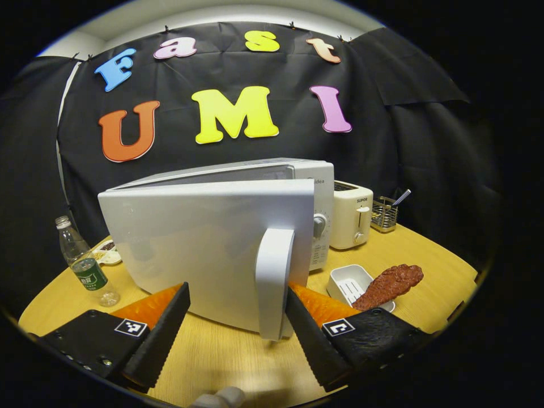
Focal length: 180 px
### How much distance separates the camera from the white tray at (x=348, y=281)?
0.29 meters, roughly.

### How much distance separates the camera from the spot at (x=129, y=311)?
0.07 meters, roughly.

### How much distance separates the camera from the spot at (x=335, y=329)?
0.07 meters, roughly.

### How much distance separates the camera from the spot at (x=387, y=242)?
0.42 meters, roughly.

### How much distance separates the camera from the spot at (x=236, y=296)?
0.16 meters, roughly.

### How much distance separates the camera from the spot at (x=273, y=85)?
0.65 meters, roughly.

